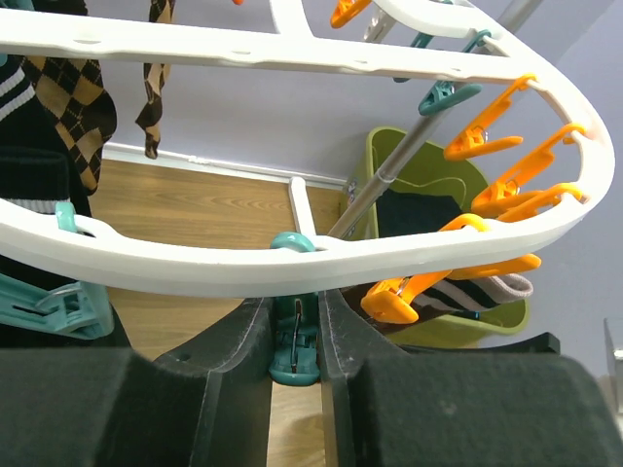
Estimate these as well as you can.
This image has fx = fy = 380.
Seen from the camera, the spot at (294, 157) lies at a depth of 75.7 centimetres.
Seen from the camera, the spot at (408, 119) lies at a depth of 72.8 centimetres.
Seen from the camera, the spot at (399, 120) lies at a depth of 72.6 centimetres.
Seen from the camera, the spot at (457, 262) lies at a depth of 12.9 centimetres.
Seen from the camera, the spot at (158, 416) lies at a depth of 4.1 centimetres.
Seen from the camera, the spot at (527, 76) lies at a depth of 23.3 centimetres.
The distance of the spot at (527, 76) from the spot at (457, 262) is about 17.2 centimetres.
